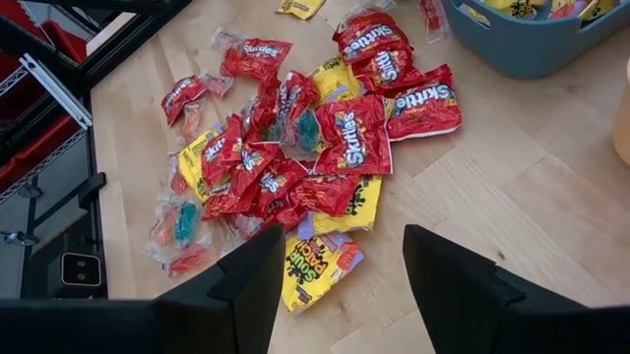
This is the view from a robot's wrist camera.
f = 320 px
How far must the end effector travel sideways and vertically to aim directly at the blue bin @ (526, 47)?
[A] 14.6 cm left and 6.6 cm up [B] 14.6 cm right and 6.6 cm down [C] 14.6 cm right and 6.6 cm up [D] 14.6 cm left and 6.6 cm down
[C]
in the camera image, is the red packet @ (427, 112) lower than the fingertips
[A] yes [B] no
[B]
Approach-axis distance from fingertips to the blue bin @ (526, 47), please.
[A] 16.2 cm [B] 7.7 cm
[A]
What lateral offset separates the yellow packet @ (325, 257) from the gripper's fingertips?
0.4 cm left
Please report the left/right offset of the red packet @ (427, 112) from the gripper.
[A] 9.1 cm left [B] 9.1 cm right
[B]
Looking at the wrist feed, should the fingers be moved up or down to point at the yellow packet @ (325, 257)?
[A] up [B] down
[B]
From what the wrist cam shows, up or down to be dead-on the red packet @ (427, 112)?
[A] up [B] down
[A]
